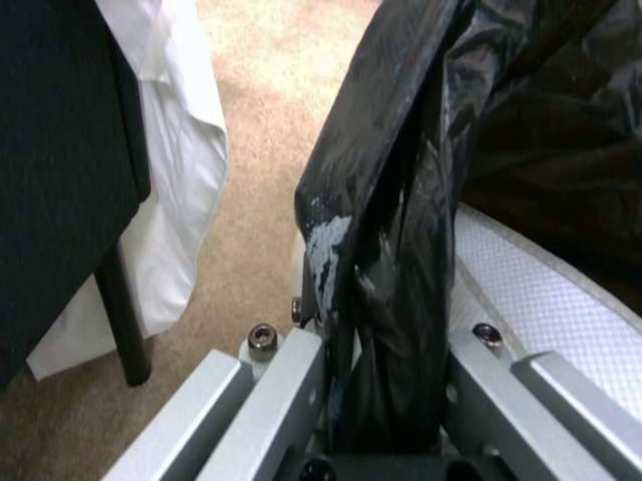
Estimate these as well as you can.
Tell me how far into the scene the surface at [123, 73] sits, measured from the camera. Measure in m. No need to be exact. It's about 0.20 m away.
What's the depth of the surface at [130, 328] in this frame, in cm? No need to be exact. The camera is 32 cm from the surface at [130, 328].
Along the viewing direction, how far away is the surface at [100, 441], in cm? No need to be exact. Around 33 cm.
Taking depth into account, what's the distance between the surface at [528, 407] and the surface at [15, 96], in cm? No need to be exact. Straight line: 20 cm.
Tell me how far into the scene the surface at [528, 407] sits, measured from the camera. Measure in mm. 69 mm.
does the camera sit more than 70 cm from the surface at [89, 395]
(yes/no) No.
